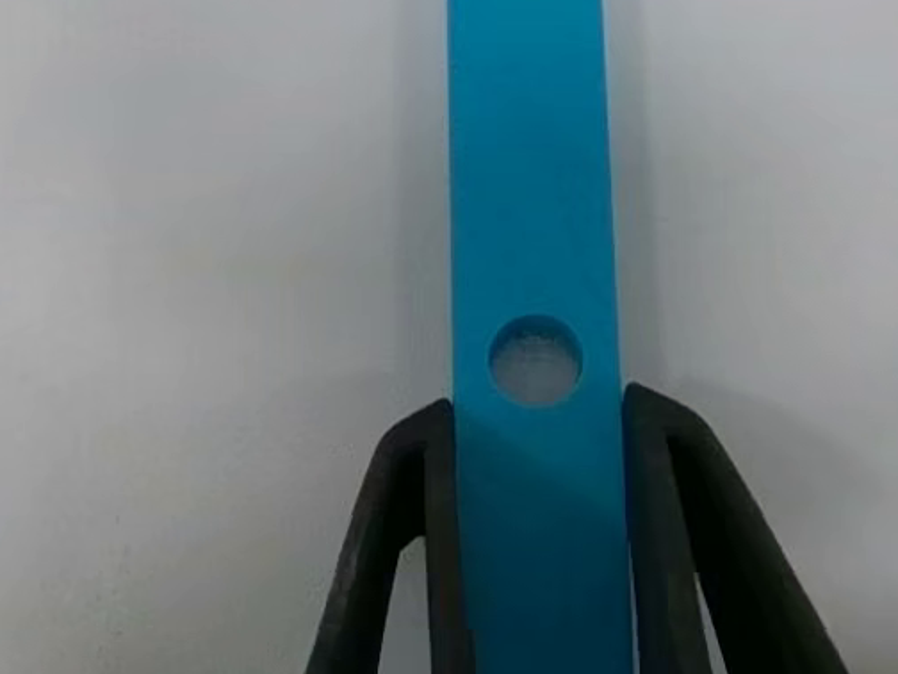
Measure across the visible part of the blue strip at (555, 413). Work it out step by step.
Physical size ≈ 1.8 cm
Edges: (456, 418), (620, 410)
Size in pixels = sqrt((620 - 456)^2 + (418 - 410)^2) = 164 px
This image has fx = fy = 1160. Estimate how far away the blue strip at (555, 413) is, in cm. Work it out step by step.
Depth = focal length * physical size / size in pixels = 1160 * 1.8 / 164 = 12.7 cm
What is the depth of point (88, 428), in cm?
13.5
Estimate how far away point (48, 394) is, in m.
0.136
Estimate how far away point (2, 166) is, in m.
0.144
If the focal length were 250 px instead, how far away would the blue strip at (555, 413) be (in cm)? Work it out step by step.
Depth = focal length * physical size / size in pixels = 250 * 1.8 / 164 = 2.7 cm
